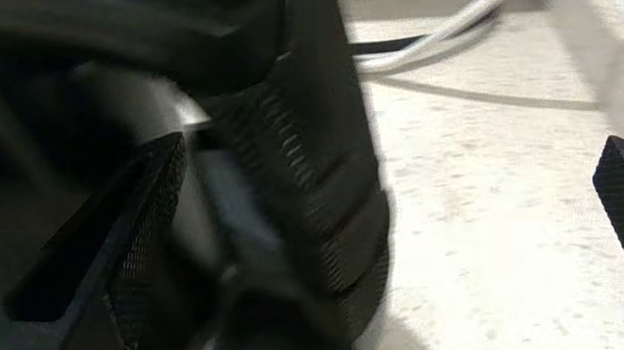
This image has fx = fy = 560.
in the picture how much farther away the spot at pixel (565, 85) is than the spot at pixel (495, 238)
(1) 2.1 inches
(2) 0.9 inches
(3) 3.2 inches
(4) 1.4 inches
1
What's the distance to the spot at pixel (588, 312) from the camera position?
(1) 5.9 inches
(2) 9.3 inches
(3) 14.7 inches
2
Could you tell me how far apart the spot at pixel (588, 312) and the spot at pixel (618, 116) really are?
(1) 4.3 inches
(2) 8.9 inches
1
